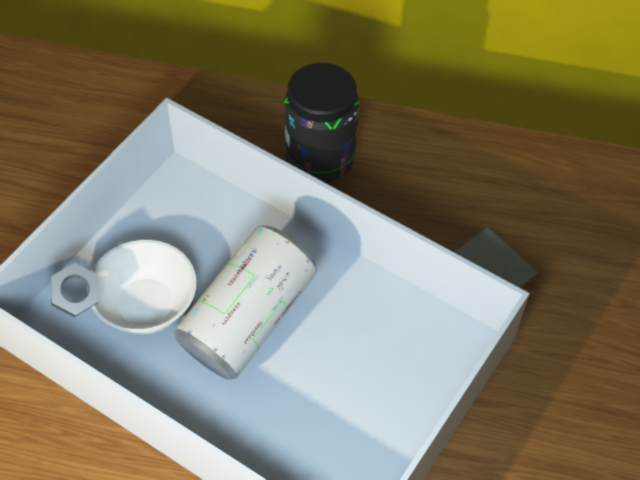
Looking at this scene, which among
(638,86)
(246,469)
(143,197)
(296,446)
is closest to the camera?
(246,469)

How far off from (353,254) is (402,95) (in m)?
0.414

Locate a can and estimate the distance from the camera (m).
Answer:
[246,301], 0.926 m

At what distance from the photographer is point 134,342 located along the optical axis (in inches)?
38.77

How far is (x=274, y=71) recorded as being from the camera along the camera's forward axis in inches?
55.76

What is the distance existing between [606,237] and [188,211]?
0.394 m

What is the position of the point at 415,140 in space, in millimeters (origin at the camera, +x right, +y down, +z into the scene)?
(95, -99, 1122)

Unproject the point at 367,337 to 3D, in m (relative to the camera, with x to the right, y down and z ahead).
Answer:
(0.042, 0.086, 0.991)

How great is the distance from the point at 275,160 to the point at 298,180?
0.027m

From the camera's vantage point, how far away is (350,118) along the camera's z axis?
1.025m

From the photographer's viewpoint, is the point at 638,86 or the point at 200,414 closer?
the point at 200,414

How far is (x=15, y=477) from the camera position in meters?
0.917

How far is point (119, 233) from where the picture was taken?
3.443ft

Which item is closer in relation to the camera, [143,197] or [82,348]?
[82,348]

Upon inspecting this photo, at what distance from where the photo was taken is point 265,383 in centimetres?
96.5

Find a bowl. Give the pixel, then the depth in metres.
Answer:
(143, 286), 1.013 metres

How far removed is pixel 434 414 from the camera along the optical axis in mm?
951

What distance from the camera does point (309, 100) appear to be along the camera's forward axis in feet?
3.317

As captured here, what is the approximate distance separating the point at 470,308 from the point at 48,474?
38.6cm
